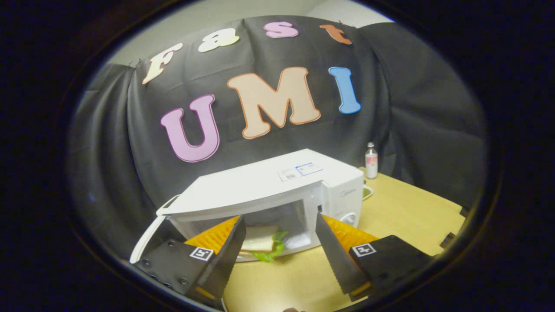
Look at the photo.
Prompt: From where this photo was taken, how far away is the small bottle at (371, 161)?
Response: Around 0.546 m.

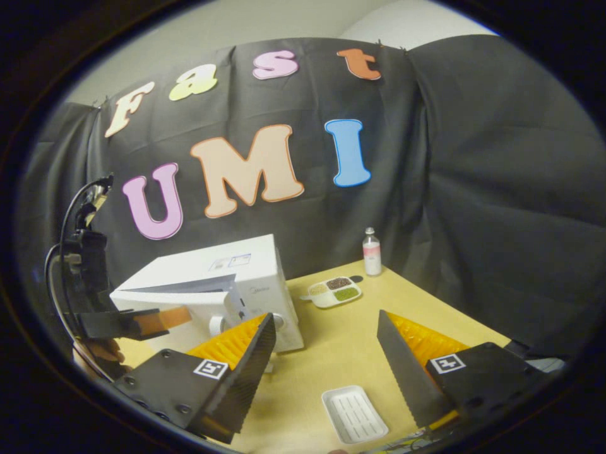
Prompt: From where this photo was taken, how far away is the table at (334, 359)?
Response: Around 0.352 m.

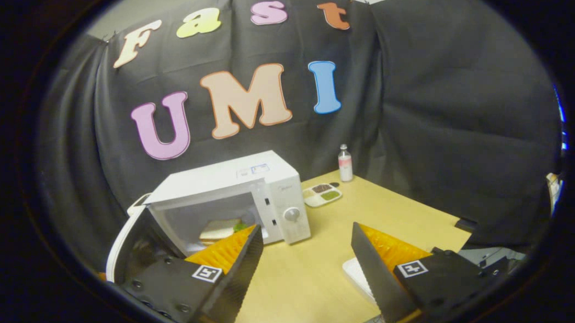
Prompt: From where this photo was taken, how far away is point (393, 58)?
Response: Around 0.702 m.

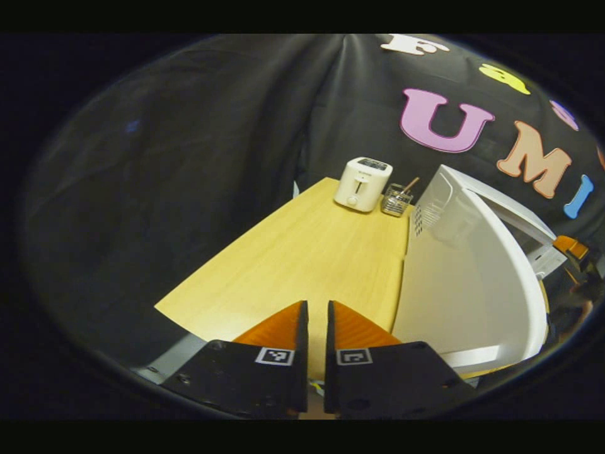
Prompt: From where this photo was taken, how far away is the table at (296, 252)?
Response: Around 0.401 m.

